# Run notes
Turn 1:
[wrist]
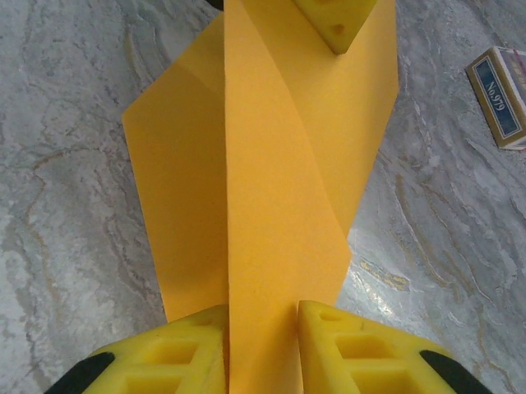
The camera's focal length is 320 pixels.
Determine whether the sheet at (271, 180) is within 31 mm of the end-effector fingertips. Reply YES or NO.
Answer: NO
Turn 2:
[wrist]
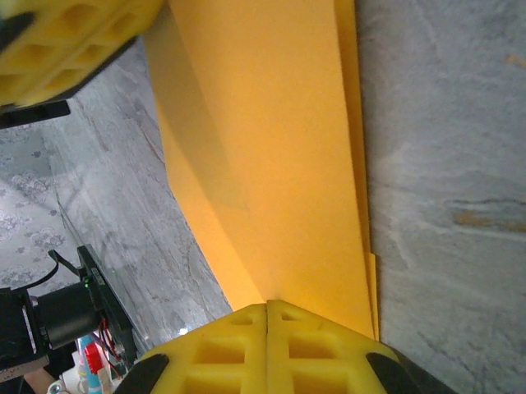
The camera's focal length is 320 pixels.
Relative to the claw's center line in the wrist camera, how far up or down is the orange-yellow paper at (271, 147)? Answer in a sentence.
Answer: Shift 49 mm up to line up.
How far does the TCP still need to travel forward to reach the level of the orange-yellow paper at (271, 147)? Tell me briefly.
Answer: Approx. 6 mm.
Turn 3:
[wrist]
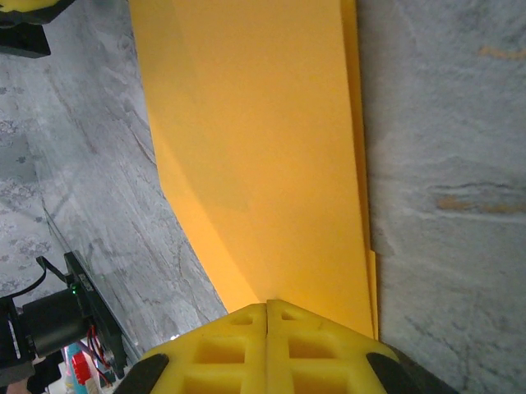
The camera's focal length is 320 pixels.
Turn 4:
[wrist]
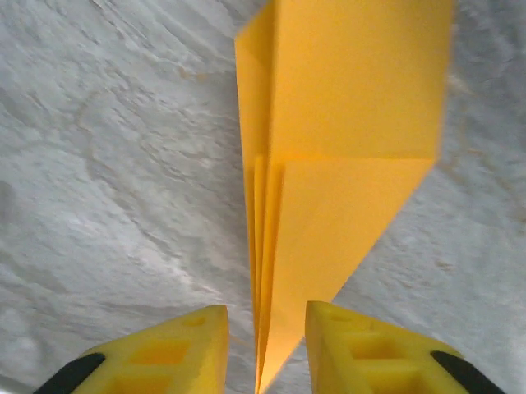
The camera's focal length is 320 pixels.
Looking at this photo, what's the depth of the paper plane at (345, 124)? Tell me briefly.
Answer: About 149 mm from the camera.
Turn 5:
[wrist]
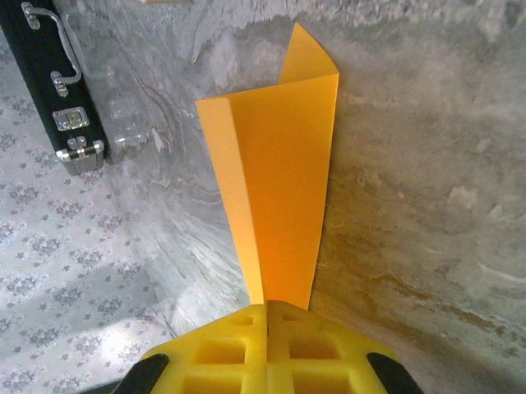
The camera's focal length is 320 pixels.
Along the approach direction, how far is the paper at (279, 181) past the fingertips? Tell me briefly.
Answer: About 12 mm, forward only.
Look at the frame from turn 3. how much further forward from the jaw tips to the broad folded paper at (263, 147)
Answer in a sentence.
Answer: I'd say 9 mm.
